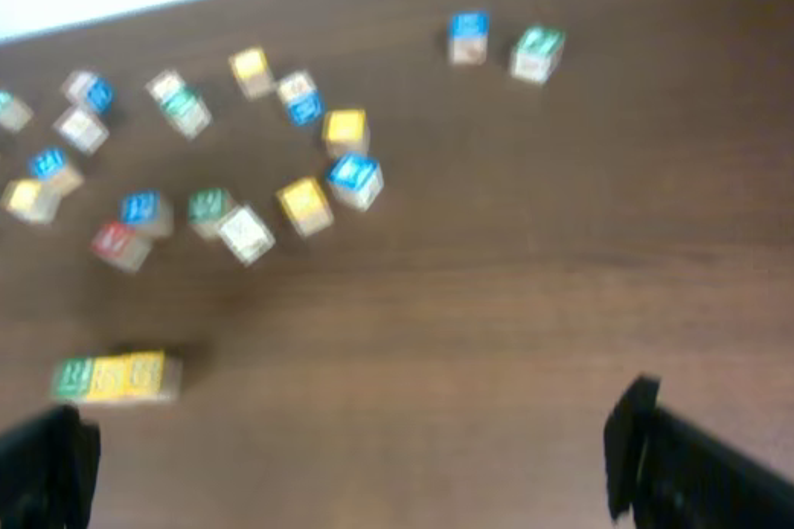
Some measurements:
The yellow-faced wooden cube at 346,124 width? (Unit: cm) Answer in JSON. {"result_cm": 3.7}
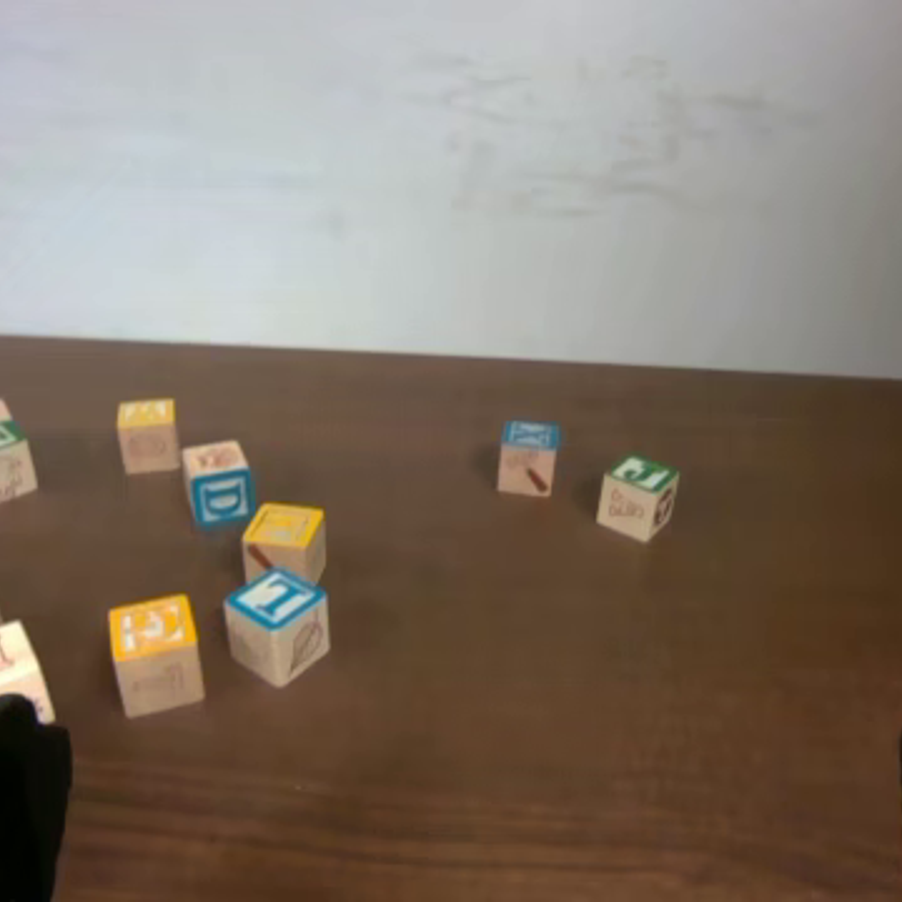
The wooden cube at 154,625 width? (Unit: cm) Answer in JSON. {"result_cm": 3.0}
